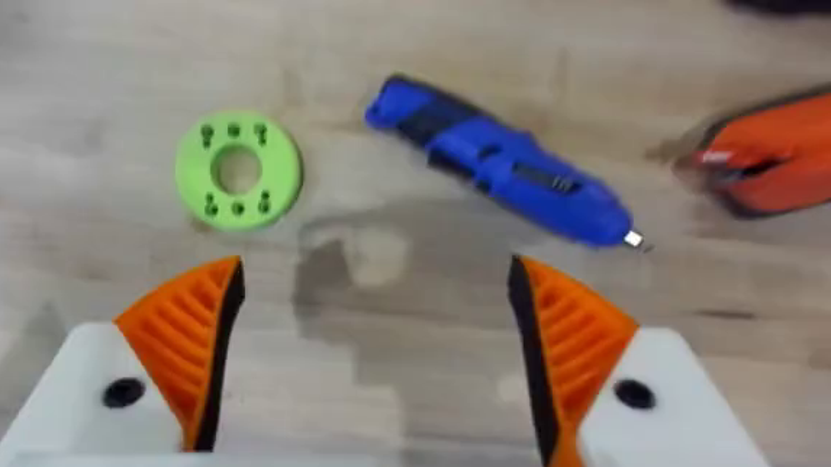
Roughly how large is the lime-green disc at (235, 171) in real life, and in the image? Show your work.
Real size ≈ 9.0 cm
Endpoints: (176, 171), (300, 171)
Size in pixels = 300 - 176 = 124 px
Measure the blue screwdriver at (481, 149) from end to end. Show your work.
Real size ≈ 22.5 cm
Endpoints: (379, 93), (645, 240)
Size in pixels = √((645 - 379)² + (240 - 93)²) = 304 px
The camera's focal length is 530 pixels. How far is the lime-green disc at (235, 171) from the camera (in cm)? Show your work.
Distance from the camera = focal length · real size / size in pixels = 530 · 9.0 / 124 = 38.5 cm
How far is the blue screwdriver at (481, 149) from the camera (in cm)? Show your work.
Distance from the camera = focal length · real size / size in pixels = 530 · 22.5 / 304 = 39.2 cm
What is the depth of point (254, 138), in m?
0.382
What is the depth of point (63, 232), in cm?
39.8
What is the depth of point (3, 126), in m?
0.398
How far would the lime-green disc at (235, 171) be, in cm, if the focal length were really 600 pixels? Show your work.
Distance from the camera = focal length · real size / size in pixels = 600 · 9.0 / 124 = 43.5 cm
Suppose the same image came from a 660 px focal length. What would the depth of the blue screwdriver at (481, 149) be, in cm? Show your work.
Distance from the camera = focal length · real size / size in pixels = 660 · 22.5 / 304 = 48.8 cm
